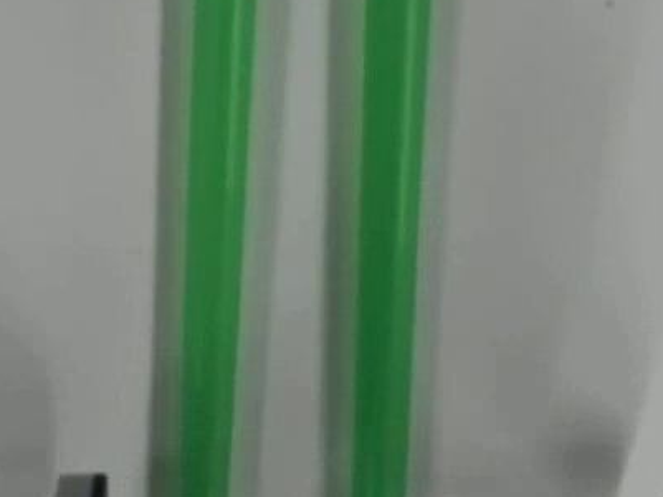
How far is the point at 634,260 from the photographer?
164 millimetres

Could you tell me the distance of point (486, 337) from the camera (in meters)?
0.16

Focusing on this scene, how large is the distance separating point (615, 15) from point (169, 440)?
81 millimetres

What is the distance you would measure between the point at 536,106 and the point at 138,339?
0.06m

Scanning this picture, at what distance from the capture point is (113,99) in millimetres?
147

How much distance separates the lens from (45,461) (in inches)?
6.23

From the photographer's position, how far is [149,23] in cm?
14.6

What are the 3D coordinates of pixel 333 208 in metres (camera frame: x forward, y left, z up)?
(0.155, 0.000, 0.005)

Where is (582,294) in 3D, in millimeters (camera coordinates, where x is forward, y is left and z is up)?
(164, -34, -7)

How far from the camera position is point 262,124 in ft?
0.50

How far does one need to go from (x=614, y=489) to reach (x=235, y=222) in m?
0.07

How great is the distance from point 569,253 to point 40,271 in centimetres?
7.2

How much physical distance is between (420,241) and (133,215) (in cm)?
3.9

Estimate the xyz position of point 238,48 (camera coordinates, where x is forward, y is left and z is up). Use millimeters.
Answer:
(148, 12, 25)

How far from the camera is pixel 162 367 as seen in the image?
15.7 centimetres

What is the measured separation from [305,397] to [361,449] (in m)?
0.01

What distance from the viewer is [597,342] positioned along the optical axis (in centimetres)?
16.6

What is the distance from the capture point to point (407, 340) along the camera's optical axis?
16.1 centimetres
